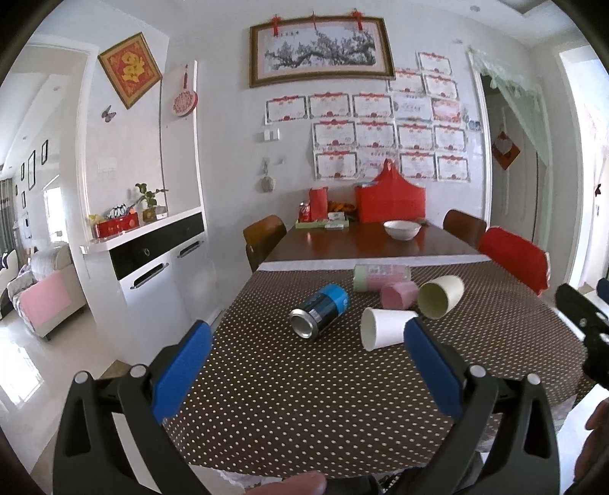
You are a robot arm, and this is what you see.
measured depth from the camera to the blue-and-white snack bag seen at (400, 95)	Not in the image.
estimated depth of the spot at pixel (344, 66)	1.156 meters.
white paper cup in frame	YES.
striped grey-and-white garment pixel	Not visible.
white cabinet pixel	(152, 263)
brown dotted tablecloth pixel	(305, 400)
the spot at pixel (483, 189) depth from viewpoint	1.313 meters.
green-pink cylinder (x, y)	(381, 277)
